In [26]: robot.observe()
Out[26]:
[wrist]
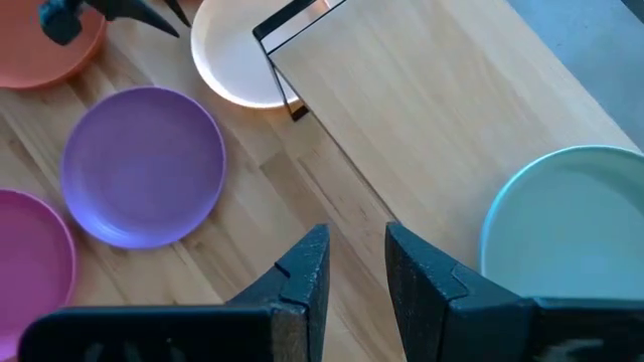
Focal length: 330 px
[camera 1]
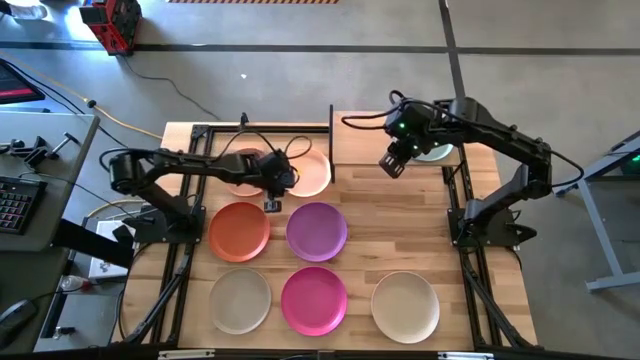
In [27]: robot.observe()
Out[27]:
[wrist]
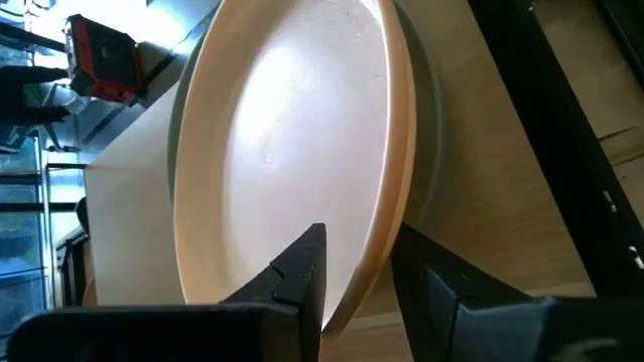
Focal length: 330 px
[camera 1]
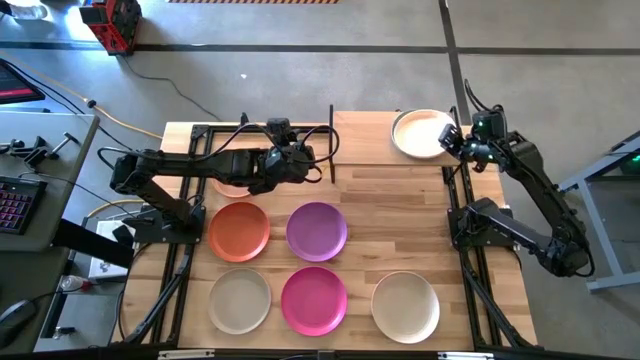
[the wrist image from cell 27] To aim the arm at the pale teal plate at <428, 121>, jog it 3.4 cm to the right and 3.0 cm up.
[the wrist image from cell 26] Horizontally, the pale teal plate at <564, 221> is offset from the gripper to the right.
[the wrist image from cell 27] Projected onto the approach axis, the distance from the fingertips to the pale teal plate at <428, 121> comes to 5.1 cm.
